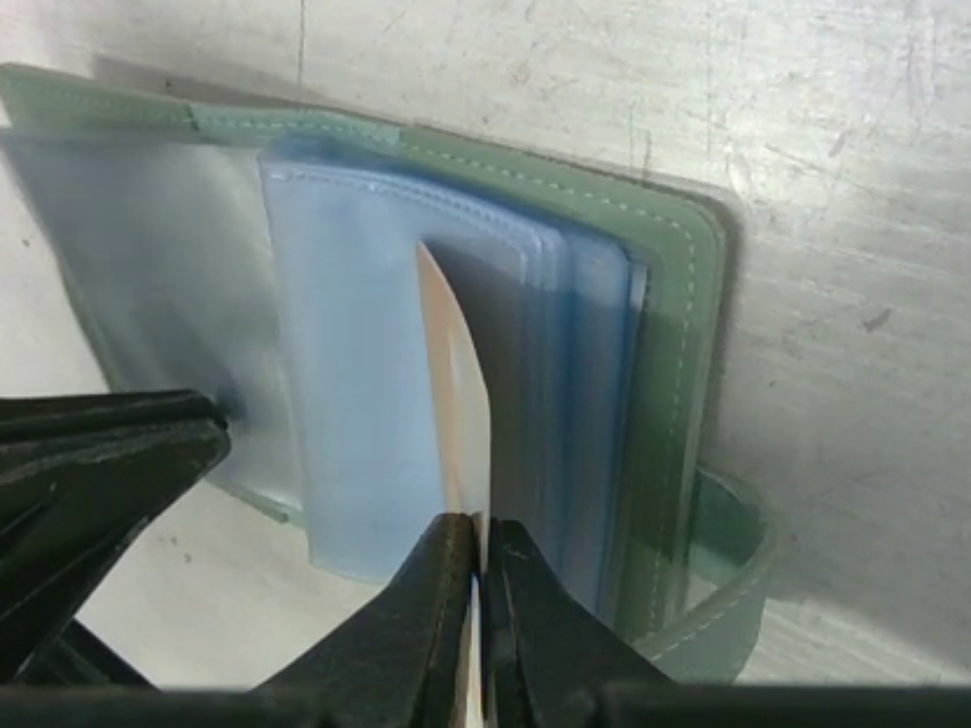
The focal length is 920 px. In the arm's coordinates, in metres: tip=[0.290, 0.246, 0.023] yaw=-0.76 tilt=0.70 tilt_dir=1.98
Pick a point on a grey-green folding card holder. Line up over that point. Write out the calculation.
Grey-green folding card holder: pixel (685, 521)
Where the gripper would land: (535, 486)
Gap right in the image ~ 0.026 m
Gap up in the image ~ 0.004 m
Image right, in the arm's axes = (cos(yaw), sin(yaw)) = (cos(-0.76), sin(-0.76)) = (0.725, -0.689)
Image up, in the arm's axes = (-sin(yaw), cos(yaw)) = (0.689, 0.725)
Move = gap right * image right + gap up * image up = 0.026 * (0.725, -0.689) + 0.004 * (0.689, 0.725) = (0.022, -0.015) m
Goal = tip + move = (0.290, 0.246) + (0.022, -0.015) = (0.312, 0.231) m
Length of the move = sqrt(0.022**2 + (-0.015)**2) = 0.027 m
Lined up to begin with (within 0.02 m)? 0.027 >= 0.02, so no
